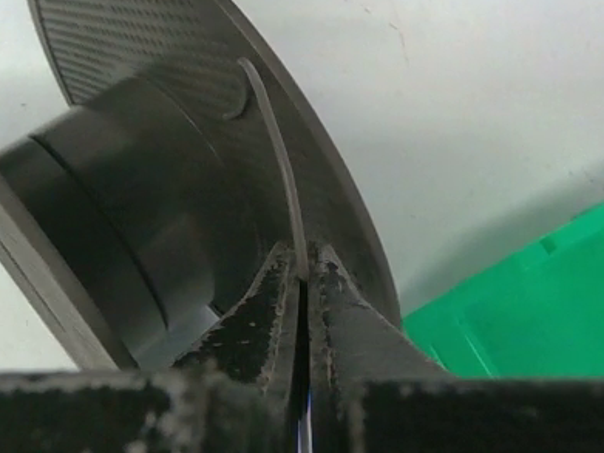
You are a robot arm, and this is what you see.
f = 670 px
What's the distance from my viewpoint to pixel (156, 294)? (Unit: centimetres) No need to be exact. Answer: approximately 19 cm
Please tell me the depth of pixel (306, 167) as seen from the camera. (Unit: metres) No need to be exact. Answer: approximately 0.16 m
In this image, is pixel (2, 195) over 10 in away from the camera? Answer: no
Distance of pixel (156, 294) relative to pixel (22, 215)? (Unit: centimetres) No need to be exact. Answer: approximately 7 cm
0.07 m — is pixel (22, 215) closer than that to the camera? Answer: no
